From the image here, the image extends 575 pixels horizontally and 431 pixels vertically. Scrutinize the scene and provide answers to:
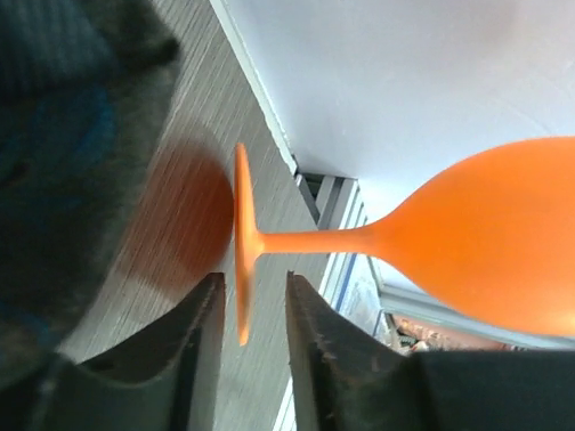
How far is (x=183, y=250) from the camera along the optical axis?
0.173 meters

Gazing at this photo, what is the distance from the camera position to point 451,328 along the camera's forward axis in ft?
2.097

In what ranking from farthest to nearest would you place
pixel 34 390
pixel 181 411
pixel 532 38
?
pixel 532 38, pixel 181 411, pixel 34 390

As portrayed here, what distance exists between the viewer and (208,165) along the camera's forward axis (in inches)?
7.01

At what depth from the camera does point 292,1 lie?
0.237m

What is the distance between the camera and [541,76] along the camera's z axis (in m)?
0.237

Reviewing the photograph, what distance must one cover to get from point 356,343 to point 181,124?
10.5 cm

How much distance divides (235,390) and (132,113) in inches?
6.62

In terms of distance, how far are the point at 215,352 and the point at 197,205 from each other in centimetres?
7.6

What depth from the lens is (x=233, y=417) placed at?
24.5cm

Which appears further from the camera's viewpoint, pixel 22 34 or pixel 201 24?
pixel 201 24

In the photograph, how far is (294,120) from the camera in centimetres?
33.7

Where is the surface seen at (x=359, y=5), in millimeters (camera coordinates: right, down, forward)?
(36, -105, 228)

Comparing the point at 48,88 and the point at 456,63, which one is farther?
the point at 456,63

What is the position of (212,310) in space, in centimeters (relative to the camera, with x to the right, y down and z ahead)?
(-1.9, 2.4, 11.1)

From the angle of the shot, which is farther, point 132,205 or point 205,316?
point 132,205

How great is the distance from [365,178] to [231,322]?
209 mm

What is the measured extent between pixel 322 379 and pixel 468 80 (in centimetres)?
23.1

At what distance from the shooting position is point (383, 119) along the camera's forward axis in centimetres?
30.7

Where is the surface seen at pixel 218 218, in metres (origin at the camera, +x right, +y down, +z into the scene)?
(-0.030, 0.001, 0.193)

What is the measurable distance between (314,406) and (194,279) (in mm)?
118

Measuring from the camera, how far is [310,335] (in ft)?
0.299

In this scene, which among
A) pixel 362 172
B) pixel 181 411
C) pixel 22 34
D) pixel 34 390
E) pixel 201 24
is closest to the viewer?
pixel 34 390
